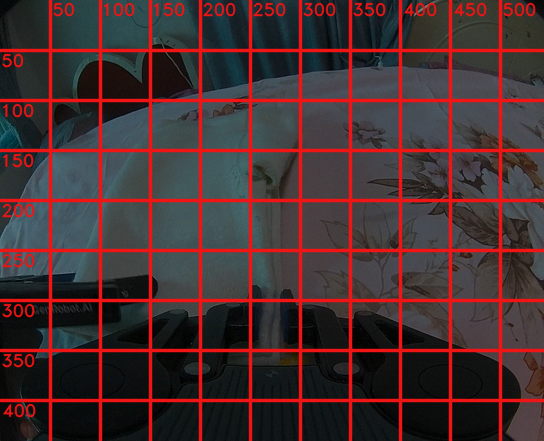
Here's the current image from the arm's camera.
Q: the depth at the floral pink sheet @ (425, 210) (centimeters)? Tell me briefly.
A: Roughly 16.9cm from the viewpoint.
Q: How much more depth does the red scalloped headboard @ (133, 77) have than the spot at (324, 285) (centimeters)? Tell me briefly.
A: 109.7cm farther.
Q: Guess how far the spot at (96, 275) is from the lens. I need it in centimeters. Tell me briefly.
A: 15.3cm from the camera.
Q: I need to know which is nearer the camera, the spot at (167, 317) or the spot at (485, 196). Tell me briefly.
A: the spot at (167, 317)
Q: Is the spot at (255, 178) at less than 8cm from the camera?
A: No
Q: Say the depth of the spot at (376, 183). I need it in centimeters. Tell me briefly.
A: Its depth is about 19.4cm.
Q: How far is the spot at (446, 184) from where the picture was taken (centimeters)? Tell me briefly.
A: Depth: 17.8cm.
